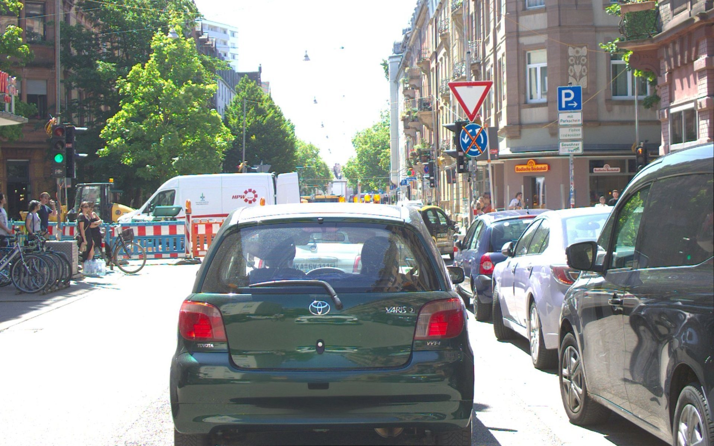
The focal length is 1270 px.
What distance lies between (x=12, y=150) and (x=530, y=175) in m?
24.5

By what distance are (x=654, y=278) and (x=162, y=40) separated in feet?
181

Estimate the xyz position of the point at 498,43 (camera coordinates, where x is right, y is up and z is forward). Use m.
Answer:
(6.34, 7.66, 55.99)

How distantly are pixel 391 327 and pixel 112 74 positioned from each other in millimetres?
51432

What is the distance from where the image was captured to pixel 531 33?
160 ft

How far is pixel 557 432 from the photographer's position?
838 centimetres

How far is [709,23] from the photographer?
22123 millimetres

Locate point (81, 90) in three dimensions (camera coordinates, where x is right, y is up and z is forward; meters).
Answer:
(-13.72, 6.38, 64.06)

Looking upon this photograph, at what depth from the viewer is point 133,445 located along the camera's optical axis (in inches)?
322

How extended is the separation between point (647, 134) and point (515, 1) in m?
7.25

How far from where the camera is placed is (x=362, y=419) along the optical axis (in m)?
6.50

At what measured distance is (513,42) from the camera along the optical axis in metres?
49.5

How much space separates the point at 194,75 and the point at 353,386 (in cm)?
4877

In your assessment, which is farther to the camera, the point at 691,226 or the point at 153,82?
the point at 153,82

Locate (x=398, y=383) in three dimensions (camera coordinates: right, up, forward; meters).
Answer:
(0.22, -0.84, 6.52)

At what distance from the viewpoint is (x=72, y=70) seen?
61710mm

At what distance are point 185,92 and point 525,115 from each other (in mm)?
14090

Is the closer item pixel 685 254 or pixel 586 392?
pixel 685 254

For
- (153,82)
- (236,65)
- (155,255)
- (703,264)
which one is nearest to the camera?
(703,264)

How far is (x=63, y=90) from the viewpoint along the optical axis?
196 feet

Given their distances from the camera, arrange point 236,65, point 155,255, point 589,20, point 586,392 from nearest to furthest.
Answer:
point 586,392, point 155,255, point 589,20, point 236,65

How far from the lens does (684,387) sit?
623 centimetres

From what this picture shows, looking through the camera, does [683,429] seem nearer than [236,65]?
Yes
